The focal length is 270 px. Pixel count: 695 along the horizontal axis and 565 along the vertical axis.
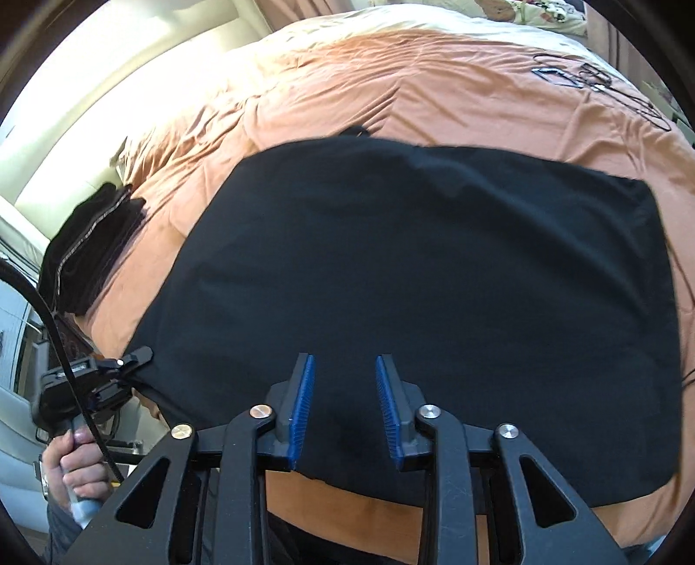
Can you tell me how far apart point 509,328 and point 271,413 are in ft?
0.478

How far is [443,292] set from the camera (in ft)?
0.571

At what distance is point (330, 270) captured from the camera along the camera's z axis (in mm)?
212

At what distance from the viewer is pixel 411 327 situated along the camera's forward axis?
0.174 meters

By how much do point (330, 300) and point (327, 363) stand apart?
47mm

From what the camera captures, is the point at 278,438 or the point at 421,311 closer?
the point at 278,438

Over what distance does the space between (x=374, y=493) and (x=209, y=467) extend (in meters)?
0.116

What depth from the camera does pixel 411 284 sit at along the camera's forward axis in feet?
0.605

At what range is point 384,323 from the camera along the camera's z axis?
0.181 meters

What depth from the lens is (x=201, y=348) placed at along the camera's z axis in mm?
217

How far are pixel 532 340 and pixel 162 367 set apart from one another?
312 millimetres

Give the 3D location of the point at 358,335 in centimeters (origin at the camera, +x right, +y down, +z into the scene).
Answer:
(0.9, 2.7, 18.3)

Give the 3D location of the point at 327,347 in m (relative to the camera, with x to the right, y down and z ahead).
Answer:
(-0.011, 0.035, 0.185)

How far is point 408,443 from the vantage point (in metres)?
0.070

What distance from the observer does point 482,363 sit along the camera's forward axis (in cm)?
14.9

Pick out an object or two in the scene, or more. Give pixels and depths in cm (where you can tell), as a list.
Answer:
- black pants (413, 283): 18.4 cm
- orange blanket (391, 87)

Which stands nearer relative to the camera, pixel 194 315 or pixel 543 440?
pixel 543 440
